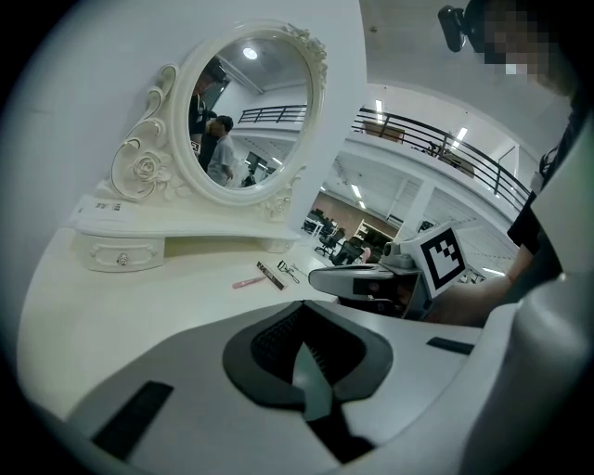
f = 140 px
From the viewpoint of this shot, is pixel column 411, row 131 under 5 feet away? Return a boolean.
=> False
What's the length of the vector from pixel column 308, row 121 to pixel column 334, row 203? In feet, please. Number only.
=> 14.5
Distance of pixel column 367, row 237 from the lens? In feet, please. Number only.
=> 14.5
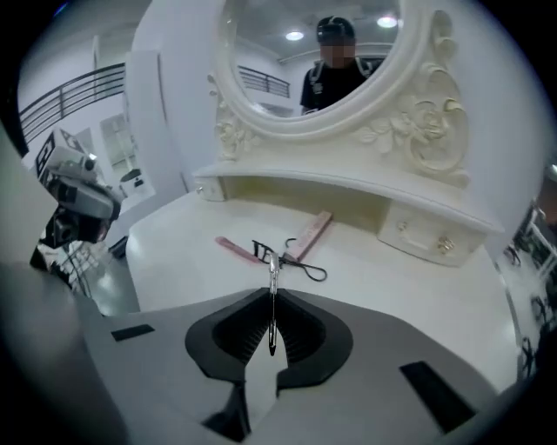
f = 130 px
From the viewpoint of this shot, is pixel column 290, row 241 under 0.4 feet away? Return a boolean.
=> False
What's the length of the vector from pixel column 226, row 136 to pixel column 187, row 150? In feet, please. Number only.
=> 1.7
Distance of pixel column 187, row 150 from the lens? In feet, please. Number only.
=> 2.2
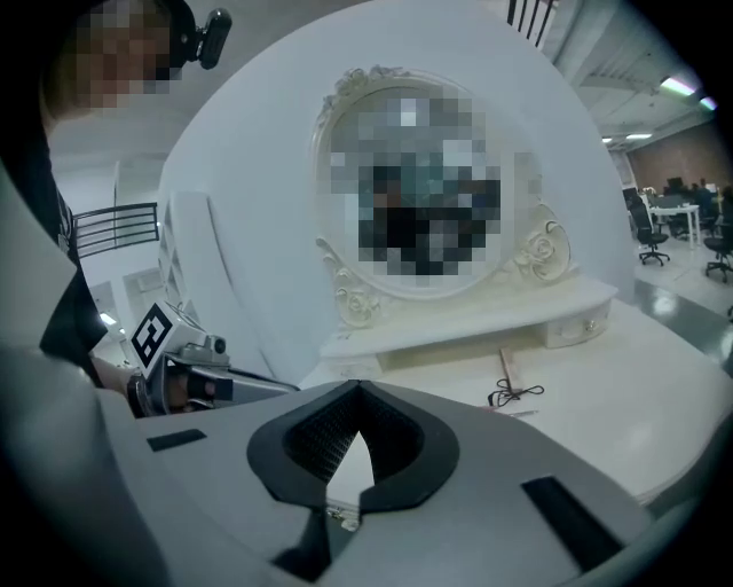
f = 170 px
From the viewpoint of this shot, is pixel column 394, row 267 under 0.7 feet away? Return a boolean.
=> False
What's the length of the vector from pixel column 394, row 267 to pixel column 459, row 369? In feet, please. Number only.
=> 1.0
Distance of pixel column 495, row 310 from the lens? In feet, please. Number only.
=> 1.1
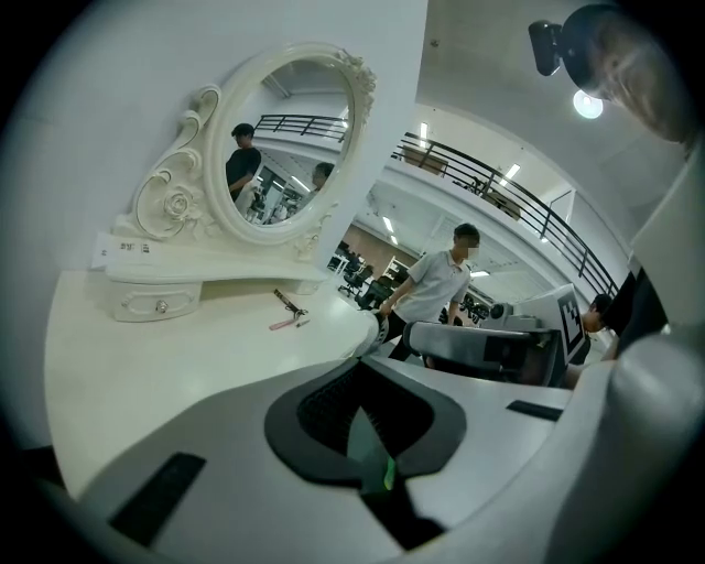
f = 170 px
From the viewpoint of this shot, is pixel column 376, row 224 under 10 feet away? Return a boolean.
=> False
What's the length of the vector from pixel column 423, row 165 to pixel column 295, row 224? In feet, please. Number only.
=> 10.7
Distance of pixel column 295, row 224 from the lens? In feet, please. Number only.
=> 2.0
